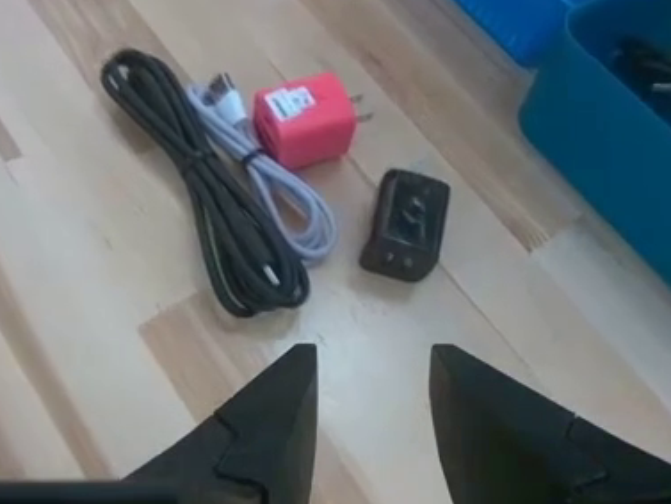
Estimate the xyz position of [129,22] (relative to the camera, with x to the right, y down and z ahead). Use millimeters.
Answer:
(-111, -123, 309)

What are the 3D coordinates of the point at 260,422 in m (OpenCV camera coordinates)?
(-0.009, 0.021, 0.072)

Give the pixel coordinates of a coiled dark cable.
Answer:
[216, 162]

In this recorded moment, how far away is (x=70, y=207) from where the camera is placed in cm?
25.5

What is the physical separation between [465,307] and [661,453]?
0.353ft

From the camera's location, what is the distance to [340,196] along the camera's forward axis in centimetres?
28.6

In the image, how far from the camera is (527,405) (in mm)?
79

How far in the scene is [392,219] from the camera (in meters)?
0.248

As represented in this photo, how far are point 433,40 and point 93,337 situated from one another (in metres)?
0.253

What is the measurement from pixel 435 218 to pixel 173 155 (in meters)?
0.119

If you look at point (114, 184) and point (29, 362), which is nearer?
point (29, 362)

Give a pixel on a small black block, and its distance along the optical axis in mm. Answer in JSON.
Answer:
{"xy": [403, 223], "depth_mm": 248}

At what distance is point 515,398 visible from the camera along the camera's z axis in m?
0.081

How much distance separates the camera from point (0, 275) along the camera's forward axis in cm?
23.5

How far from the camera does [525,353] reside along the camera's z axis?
0.268 meters

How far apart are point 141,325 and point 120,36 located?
0.529ft

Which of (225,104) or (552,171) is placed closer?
(225,104)

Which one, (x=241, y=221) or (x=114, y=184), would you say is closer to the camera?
(x=241, y=221)

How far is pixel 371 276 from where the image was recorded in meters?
0.270
